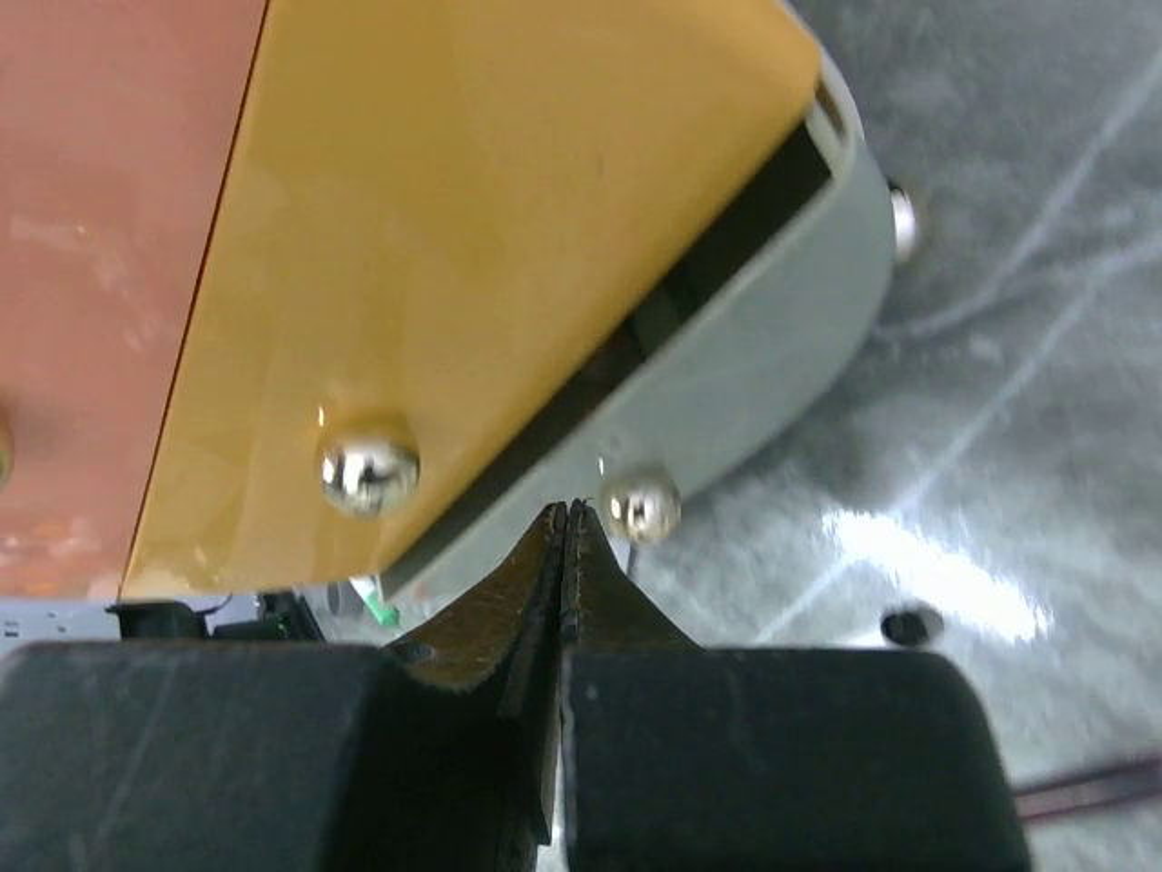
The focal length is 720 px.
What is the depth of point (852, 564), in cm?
21.5
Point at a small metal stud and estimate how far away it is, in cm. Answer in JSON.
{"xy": [369, 476], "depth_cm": 15.5}
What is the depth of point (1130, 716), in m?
0.161
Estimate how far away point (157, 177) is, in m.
0.091
